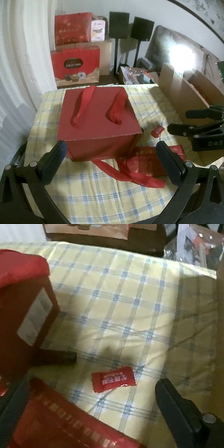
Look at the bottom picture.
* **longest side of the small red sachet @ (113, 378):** 48 millimetres.
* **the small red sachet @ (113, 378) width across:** 21 millimetres.
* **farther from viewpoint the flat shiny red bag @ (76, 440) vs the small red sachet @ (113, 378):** The small red sachet.
